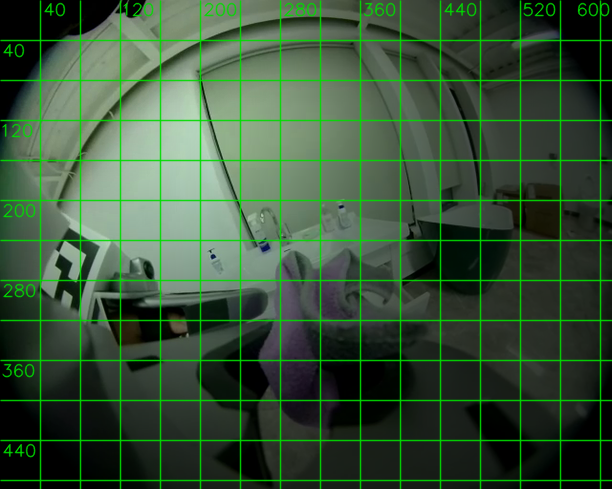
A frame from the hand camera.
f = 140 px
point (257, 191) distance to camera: 100.6 cm
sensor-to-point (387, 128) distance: 101.7 cm
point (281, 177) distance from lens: 100.9 cm
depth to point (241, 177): 96.1 cm
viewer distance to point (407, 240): 110.1 cm
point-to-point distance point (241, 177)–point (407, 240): 142.7 cm
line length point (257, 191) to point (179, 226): 61.9 cm
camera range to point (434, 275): 111.6 cm
